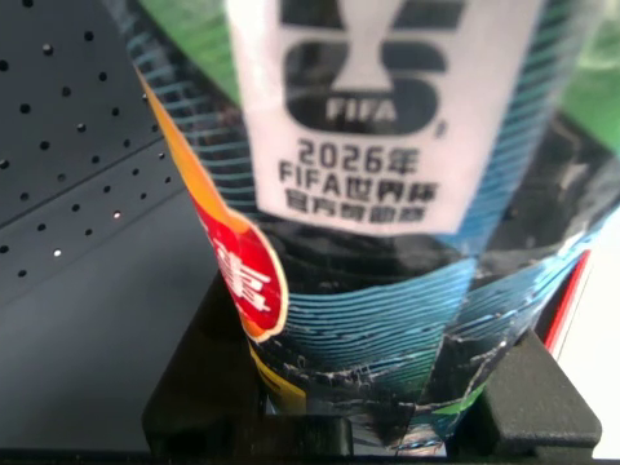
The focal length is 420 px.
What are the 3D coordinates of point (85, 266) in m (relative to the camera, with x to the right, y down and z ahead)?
(-0.169, 0.026, 0.318)

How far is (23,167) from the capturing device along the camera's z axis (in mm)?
252

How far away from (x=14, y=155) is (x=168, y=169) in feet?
0.374

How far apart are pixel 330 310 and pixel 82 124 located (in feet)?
0.892

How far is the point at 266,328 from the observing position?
0.062 m

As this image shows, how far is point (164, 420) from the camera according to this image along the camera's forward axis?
68mm

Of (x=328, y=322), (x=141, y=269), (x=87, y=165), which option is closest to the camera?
(x=328, y=322)

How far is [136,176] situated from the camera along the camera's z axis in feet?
1.052

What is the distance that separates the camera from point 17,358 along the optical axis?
0.300 m

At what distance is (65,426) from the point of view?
359 mm

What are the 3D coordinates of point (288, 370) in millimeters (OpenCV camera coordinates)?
(-3, 22, 67)

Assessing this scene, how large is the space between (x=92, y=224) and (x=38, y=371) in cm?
12.1

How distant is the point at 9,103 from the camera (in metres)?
0.231

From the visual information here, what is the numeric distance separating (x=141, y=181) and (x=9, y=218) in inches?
3.67

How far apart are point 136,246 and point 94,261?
34 mm

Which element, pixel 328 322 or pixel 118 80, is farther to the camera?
pixel 118 80

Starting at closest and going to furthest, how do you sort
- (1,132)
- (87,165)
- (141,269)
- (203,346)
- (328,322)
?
1. (328,322)
2. (203,346)
3. (1,132)
4. (87,165)
5. (141,269)

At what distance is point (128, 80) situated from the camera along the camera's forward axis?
0.280 meters

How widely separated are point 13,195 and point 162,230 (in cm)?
12.2

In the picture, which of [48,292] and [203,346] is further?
[48,292]

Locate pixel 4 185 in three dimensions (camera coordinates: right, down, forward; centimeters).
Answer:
(-18.0, -2.8, 24.7)

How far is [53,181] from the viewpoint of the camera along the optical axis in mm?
271

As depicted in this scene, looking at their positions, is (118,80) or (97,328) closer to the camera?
(118,80)
